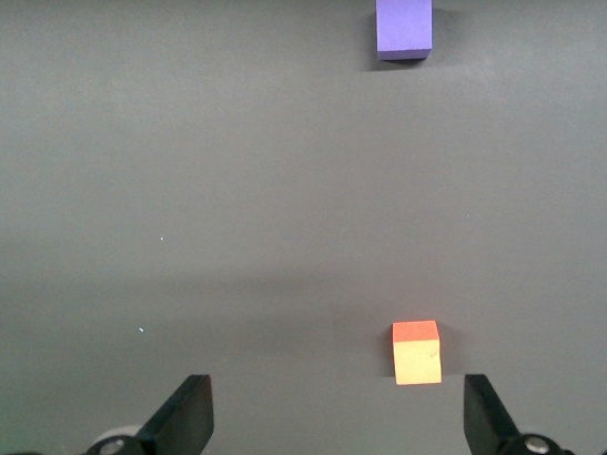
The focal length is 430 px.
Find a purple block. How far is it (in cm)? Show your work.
Position in the image: (403, 11)
Endpoints: (377, 25), (431, 25)
Span in the image = 431 - 377 = 54 px
Real span: about 5.9 cm
Depth = focal length * real span / span in the image = 430 * 5.9 / 54 = 47.0 cm
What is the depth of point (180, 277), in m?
0.63
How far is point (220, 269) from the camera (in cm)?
62.1
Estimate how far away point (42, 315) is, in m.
0.66
